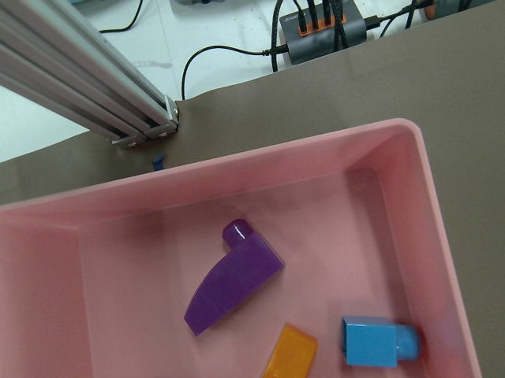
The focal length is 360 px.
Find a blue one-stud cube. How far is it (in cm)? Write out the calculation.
Position in the image: (374, 342)
Opposite edges: (342, 340), (418, 343)
Span in pixels = sqrt((418 - 342)^2 + (343 - 340)^2) = 76 px
Physical span: about 5.9 cm
Distance from the camera = focal length * physical span / span in pixels = 360 * 5.9 / 76 = 27.9 cm
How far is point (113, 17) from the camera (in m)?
0.533
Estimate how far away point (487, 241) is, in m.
0.312
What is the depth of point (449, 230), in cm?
31.8
